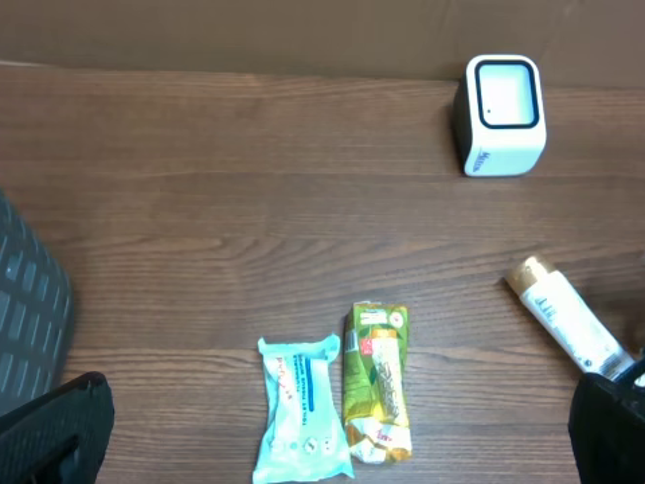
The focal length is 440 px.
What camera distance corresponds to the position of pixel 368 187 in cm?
51.7

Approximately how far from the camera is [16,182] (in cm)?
50.0

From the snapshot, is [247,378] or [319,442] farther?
[247,378]

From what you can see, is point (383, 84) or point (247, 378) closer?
point (247, 378)

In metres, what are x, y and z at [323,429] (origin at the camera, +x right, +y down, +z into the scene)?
(0.001, 0.160, 0.372)

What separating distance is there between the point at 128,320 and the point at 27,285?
12.3 cm

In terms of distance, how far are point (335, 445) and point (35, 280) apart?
0.272 m

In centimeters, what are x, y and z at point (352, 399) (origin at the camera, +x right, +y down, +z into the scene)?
(2.7, 14.0, 38.4)

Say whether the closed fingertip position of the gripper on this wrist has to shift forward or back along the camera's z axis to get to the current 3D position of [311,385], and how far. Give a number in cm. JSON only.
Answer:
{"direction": "forward", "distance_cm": 29.1}

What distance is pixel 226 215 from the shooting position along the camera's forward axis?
19.40 inches

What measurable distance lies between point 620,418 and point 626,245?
524 millimetres

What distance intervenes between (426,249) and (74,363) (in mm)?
373

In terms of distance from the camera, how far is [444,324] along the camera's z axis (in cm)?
44.8

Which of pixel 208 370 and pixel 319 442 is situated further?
pixel 208 370

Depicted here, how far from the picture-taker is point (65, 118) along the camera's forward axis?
0.542 metres

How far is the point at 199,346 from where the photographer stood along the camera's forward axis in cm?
42.8

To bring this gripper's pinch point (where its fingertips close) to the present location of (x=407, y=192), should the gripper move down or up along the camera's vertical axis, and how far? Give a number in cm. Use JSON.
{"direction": "up", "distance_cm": 9.2}

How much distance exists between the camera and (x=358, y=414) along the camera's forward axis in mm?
374

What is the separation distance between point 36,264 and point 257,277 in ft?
0.643

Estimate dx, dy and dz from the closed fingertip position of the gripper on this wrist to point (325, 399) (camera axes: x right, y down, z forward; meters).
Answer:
(0.002, 0.105, 0.288)

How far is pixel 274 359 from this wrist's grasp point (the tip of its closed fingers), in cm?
31.5

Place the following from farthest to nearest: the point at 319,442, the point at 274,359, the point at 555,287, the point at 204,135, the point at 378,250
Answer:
the point at 204,135, the point at 378,250, the point at 555,287, the point at 274,359, the point at 319,442

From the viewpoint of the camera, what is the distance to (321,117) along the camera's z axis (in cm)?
56.1

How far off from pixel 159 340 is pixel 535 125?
0.465m

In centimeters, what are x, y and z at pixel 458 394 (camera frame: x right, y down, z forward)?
(13.2, 14.8, 41.8)

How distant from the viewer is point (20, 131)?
0.531 m

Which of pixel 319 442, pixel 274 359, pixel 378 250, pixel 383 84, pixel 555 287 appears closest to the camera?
pixel 319 442
